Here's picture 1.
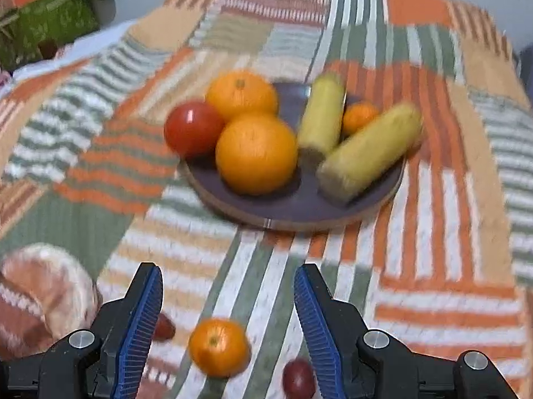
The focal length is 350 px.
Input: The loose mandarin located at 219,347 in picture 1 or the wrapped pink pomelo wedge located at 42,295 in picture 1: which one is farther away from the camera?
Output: The wrapped pink pomelo wedge.
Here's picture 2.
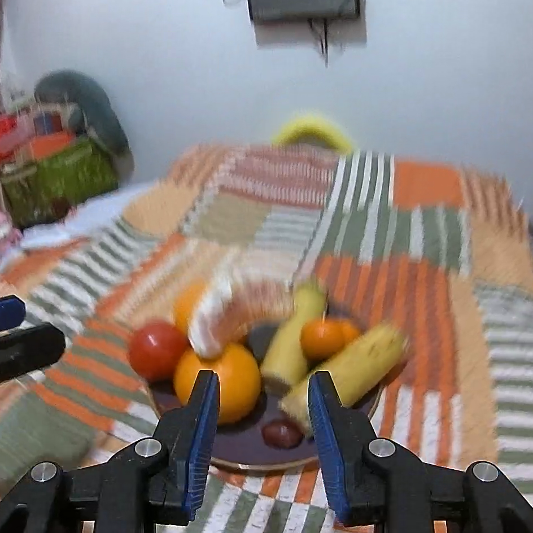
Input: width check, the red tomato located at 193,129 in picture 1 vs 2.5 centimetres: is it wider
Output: Yes.
